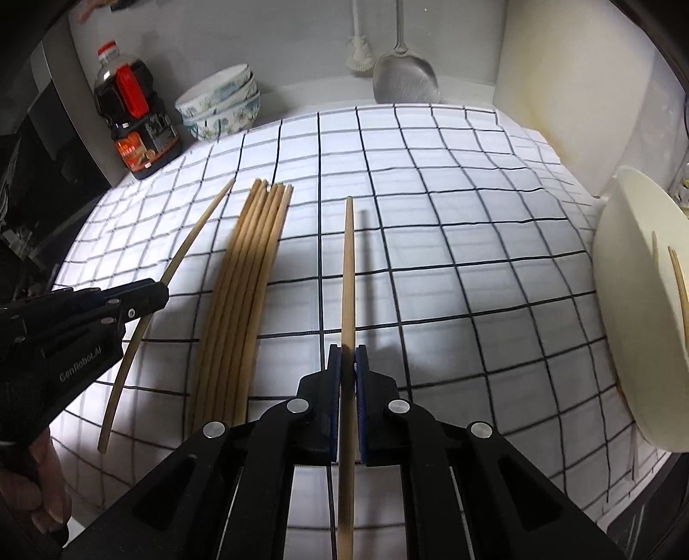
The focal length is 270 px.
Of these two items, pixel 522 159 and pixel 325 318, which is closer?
pixel 325 318

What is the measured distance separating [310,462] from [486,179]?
265 mm

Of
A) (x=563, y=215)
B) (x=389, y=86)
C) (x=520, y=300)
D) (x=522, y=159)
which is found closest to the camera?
(x=520, y=300)

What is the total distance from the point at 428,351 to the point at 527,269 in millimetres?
105

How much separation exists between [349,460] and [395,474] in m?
0.040

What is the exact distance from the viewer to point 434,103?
0.281m

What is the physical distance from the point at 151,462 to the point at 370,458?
0.525ft

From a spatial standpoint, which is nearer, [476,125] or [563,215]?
[563,215]

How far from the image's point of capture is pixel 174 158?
0.315 meters

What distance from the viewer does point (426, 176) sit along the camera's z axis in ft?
0.730

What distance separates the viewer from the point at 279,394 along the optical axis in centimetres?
14.0

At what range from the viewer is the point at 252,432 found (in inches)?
2.53

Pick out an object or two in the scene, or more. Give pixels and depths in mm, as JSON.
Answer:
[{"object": "hanging steel spatula", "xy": [405, 78], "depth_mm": 251}]

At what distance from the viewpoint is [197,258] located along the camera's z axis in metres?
0.198

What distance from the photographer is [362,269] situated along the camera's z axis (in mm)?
178

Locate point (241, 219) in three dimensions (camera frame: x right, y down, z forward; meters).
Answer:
(-0.092, -0.065, 0.213)

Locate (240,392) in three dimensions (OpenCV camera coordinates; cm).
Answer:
(-6.2, 5.8, 14.0)

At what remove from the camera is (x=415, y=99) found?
0.886 ft
